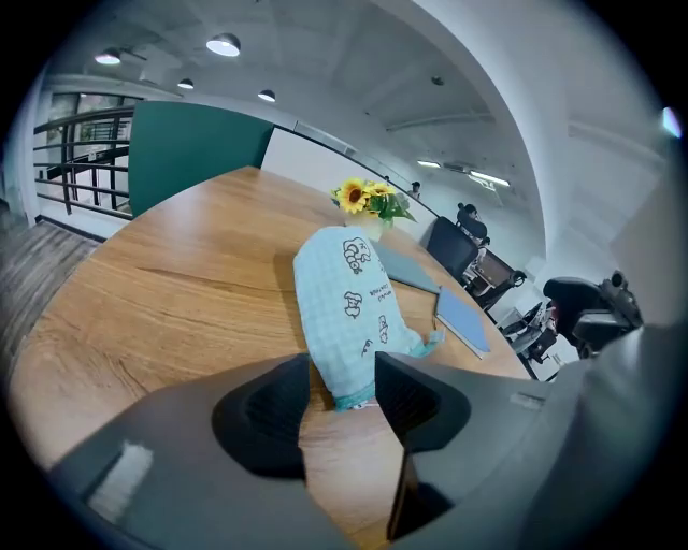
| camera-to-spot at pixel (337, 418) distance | 9.7 cm |
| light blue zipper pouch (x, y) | (349, 313) |
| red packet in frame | No |
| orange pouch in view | No |
